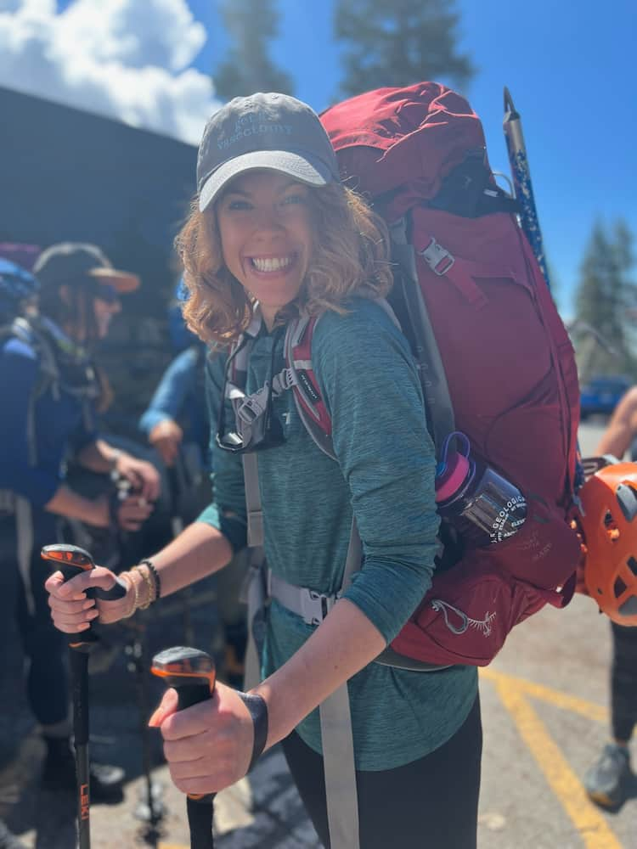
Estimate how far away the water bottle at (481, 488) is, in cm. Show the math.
Edge pixels: (440, 446), (521, 527)
Physical size: about 22.2 cm
Apparent size = sqrt((521 - 440)^2 + (527 - 446)^2) = 115 px
Focal length: about 620 px
Depth = focal length * physical size / apparent size = 620 * 22.2 / 115 = 119.7 cm
